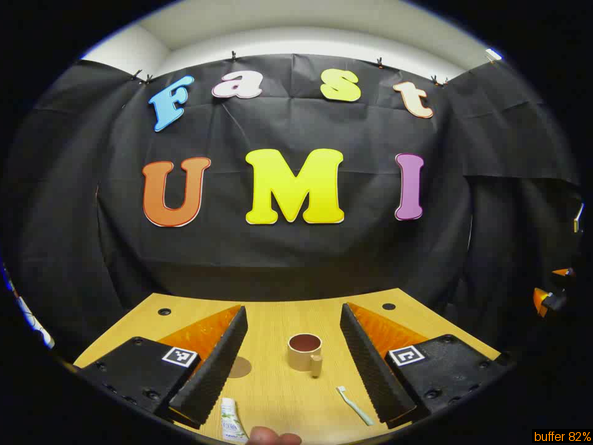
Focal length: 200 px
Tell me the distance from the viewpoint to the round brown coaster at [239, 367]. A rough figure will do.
The camera is 13 inches from the round brown coaster at [239, 367].
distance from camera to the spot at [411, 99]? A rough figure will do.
Its depth is about 24 inches.
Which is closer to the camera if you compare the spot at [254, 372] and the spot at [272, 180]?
The spot at [254, 372] is nearer.
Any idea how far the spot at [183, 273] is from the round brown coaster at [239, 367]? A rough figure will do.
Approximately 18 inches.
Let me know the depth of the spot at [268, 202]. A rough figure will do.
Maybe 26 inches.
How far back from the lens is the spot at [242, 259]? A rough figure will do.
Depth: 26 inches.
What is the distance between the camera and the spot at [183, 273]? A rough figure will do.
Its depth is about 25 inches.
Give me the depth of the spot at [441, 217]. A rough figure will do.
Depth: 27 inches.
